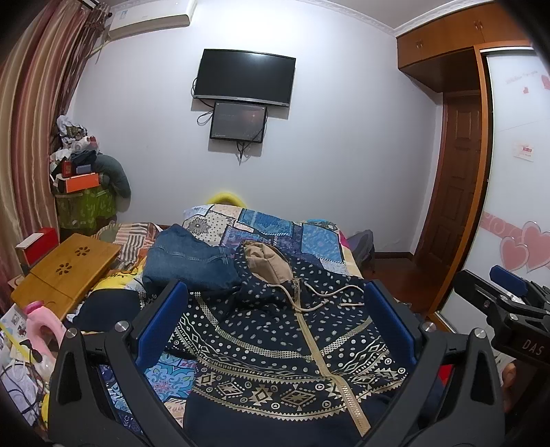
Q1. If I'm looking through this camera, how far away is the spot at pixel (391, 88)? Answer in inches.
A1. 59.6 inches

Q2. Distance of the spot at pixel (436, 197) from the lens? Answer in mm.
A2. 1797 millimetres

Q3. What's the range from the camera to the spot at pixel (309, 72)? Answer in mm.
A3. 1391 millimetres

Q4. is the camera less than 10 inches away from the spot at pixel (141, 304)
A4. No

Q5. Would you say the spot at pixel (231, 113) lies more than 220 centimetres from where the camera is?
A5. No

